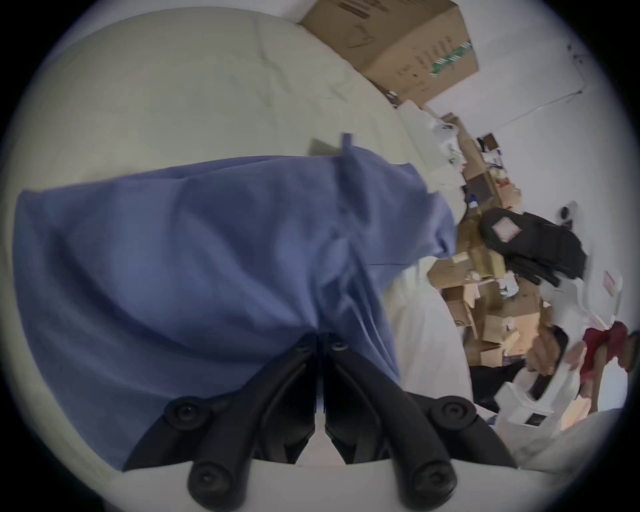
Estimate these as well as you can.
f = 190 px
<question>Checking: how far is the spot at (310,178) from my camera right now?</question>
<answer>Approx. 14.1 cm.</answer>
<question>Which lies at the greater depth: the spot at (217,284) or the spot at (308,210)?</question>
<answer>The spot at (308,210).</answer>
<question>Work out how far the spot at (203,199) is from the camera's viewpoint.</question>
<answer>Approx. 10.5 cm.</answer>
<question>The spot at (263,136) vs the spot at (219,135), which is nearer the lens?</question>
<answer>The spot at (219,135).</answer>
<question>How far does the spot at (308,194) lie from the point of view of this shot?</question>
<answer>Approx. 13.7 cm.</answer>
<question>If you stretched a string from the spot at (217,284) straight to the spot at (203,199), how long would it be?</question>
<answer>Approx. 5.6 cm.</answer>
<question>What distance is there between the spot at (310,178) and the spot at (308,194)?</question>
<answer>Approx. 1.5 cm.</answer>
